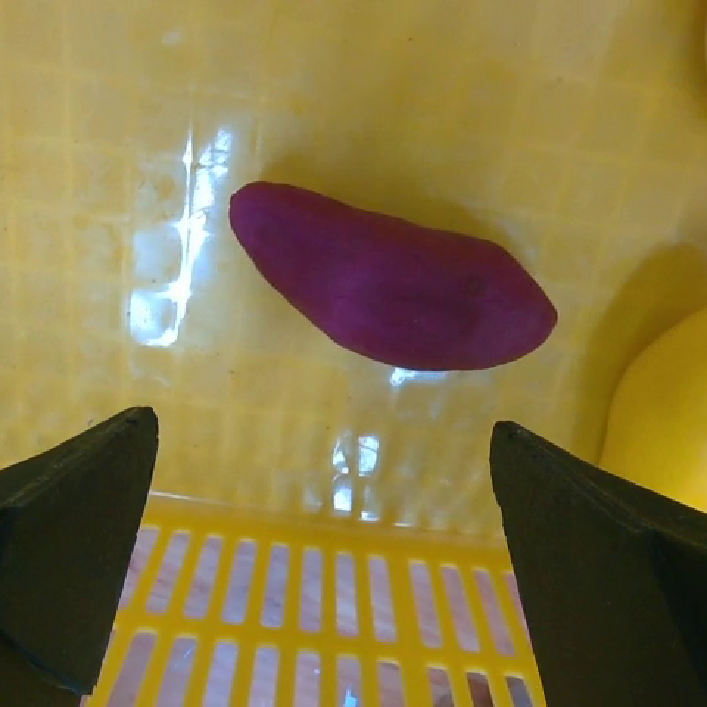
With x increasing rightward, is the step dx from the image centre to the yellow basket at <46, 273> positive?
no

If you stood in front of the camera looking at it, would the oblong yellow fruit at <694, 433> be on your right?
no

